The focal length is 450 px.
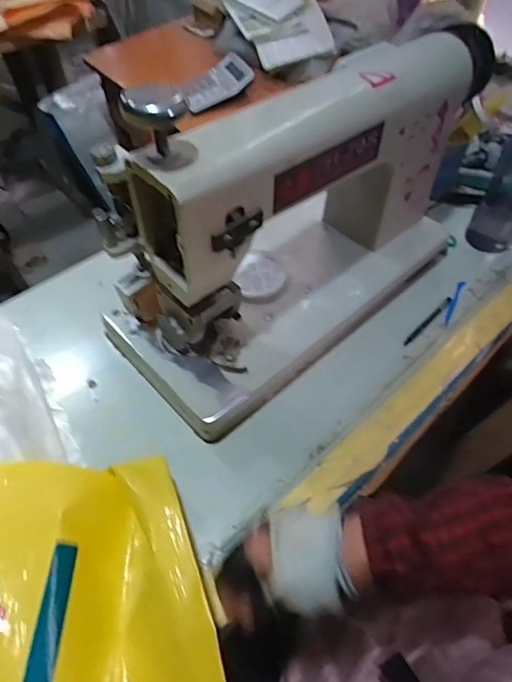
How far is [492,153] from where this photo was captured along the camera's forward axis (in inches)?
34.45

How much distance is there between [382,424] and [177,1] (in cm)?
173.3

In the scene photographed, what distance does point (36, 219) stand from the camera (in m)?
2.150

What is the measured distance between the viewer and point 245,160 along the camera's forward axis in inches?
15.61

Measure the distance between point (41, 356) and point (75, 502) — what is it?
0.862 ft

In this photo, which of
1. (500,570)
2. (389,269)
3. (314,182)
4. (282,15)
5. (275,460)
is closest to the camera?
(500,570)

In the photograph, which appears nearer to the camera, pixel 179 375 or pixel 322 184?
pixel 322 184

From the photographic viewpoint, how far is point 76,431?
21.45 inches

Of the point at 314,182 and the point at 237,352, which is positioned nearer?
the point at 314,182

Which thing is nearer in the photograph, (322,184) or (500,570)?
(500,570)

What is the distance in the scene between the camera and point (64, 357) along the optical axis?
0.616 m

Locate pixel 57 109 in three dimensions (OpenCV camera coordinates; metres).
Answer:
(-0.673, -0.787, 1.517)

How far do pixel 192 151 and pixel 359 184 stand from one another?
32.1 centimetres

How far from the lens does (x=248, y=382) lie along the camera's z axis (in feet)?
1.748

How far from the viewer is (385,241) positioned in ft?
2.199

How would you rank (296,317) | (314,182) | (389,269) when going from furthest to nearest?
(389,269) → (296,317) → (314,182)

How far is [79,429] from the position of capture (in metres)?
0.547

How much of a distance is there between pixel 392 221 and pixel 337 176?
20.1 centimetres

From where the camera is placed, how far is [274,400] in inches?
22.81

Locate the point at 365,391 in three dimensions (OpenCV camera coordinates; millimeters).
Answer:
(141, 65, 579)

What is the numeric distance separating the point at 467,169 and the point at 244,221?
65.8 centimetres

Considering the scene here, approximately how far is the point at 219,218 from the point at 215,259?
0.143 feet

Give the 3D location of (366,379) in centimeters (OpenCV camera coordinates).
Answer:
(14.5, 5.0, 58.7)
